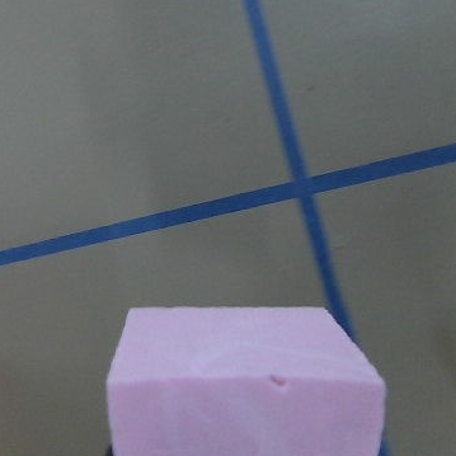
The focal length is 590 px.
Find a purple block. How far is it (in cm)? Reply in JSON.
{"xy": [210, 384], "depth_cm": 11.8}
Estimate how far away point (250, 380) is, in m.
0.118
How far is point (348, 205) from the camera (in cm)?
33.6
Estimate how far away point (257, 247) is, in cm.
34.8
